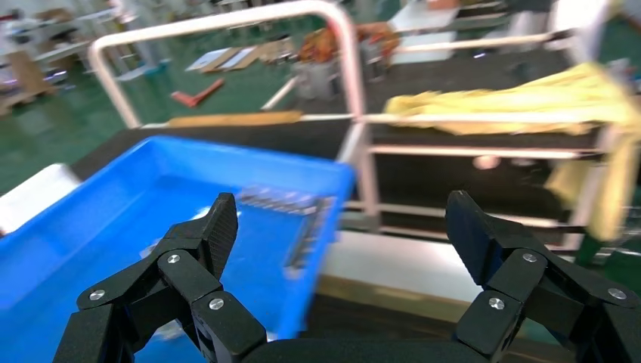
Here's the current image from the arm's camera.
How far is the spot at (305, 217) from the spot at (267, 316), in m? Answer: 0.160
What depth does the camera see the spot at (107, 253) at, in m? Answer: 0.448
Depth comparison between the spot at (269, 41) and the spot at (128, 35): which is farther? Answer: spot at (269, 41)
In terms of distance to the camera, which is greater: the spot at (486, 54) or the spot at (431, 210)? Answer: spot at (486, 54)
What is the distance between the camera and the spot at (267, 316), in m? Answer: 0.370
